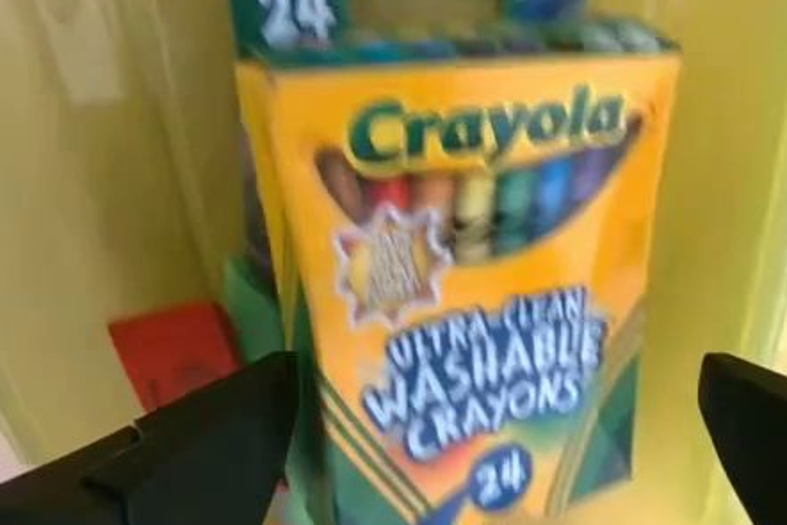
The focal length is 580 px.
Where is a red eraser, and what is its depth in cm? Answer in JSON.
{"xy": [177, 351], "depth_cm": 11.1}
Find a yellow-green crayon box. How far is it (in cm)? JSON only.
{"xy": [462, 166], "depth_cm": 8.9}
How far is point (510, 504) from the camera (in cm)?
11.9
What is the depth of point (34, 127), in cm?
9.8
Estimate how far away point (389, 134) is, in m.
0.08
